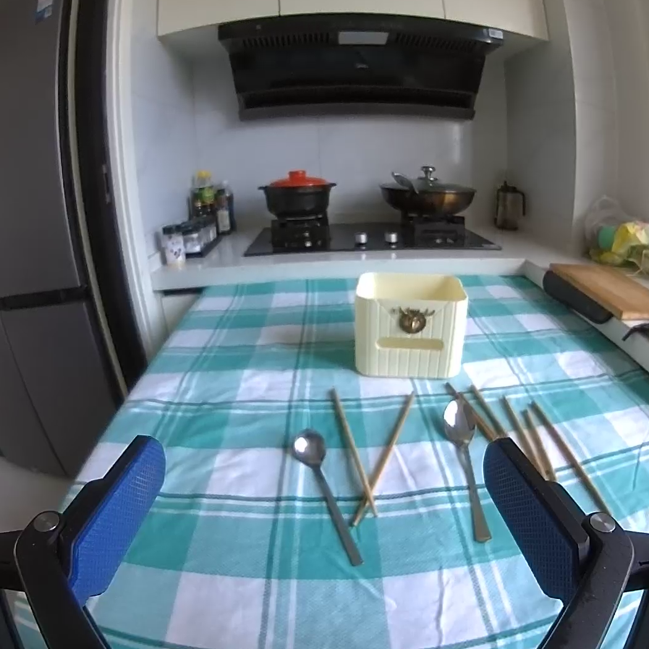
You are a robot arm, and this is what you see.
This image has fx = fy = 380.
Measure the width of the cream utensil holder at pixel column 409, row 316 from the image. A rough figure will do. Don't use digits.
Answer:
Sixteen centimetres
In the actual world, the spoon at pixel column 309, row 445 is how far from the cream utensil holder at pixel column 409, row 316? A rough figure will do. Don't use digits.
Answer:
Twenty-two centimetres
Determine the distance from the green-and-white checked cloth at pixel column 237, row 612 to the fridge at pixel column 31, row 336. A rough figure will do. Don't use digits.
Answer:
One hundred fourteen centimetres
